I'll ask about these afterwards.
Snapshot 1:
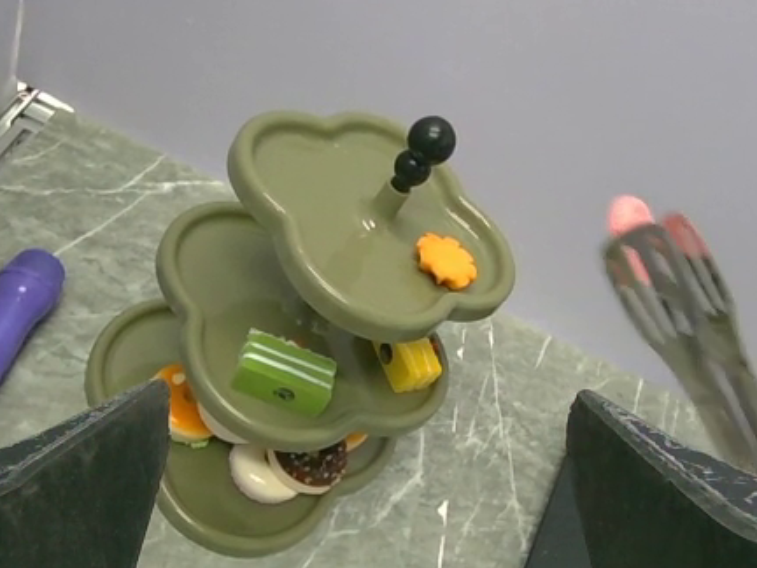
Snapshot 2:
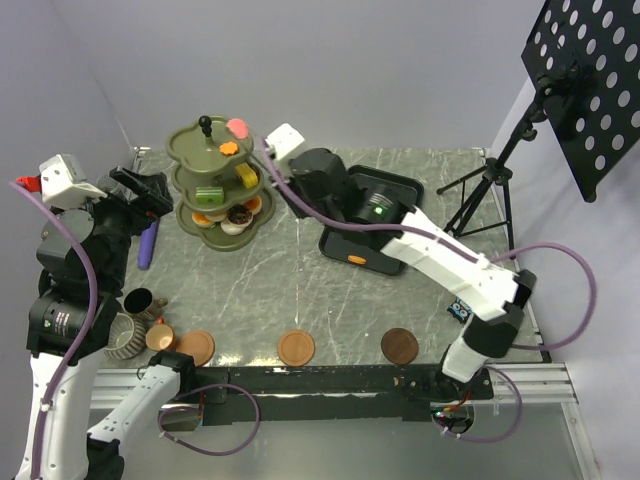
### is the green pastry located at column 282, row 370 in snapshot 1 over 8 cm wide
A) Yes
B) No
B

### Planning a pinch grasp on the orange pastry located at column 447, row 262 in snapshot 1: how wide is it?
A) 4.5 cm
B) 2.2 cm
A

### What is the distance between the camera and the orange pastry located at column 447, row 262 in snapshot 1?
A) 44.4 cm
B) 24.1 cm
A

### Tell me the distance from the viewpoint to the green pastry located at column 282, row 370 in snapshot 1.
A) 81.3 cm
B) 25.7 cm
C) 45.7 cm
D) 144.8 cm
C

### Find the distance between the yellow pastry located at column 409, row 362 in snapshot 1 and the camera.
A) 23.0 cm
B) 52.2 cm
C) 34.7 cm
B

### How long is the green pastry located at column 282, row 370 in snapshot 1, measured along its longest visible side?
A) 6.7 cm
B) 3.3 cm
A

